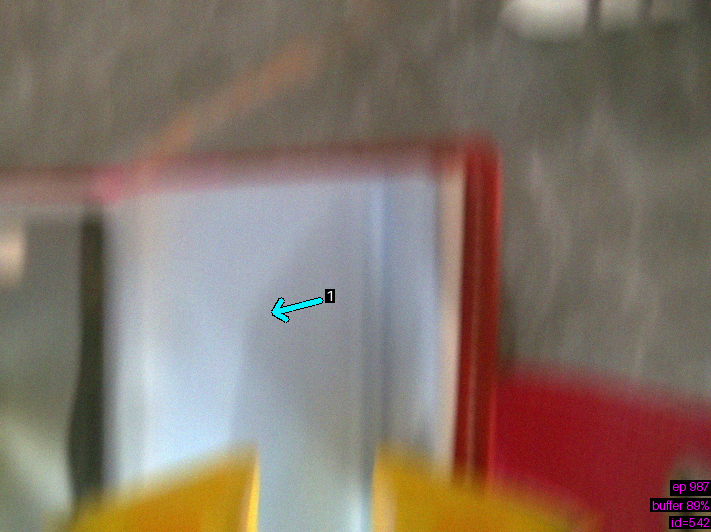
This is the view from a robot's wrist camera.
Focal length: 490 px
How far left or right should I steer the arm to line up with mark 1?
9 millimetres left

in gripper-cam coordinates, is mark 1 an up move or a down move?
Up

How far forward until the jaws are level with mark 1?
Approximately 19 millimetres

